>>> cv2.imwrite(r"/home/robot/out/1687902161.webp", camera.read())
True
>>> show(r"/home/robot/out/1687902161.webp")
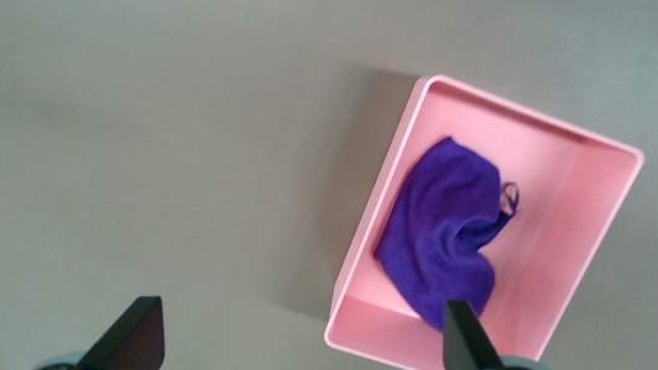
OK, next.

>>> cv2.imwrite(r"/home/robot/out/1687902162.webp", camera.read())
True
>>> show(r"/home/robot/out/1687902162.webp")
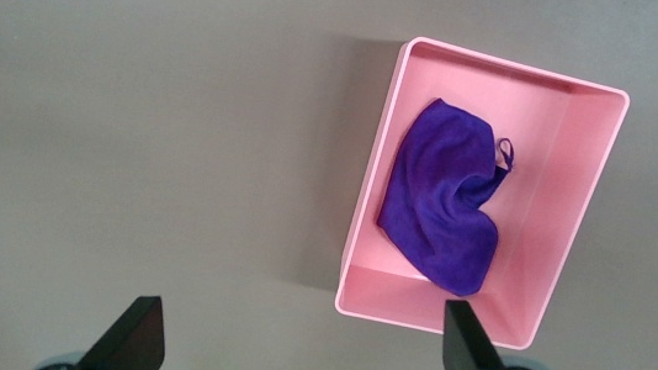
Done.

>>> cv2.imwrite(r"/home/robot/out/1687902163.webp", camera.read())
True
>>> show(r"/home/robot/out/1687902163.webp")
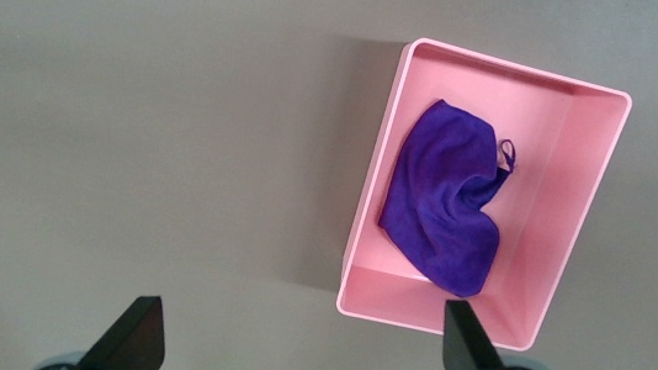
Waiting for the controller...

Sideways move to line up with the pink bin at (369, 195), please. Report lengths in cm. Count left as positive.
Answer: -4.5
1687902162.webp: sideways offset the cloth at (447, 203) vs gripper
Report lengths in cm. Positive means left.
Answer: -14.4
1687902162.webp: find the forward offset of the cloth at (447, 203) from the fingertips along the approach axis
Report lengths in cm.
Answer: 40.5
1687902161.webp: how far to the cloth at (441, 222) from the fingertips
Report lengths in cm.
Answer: 42.3
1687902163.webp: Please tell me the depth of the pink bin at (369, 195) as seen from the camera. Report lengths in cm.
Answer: 51.9
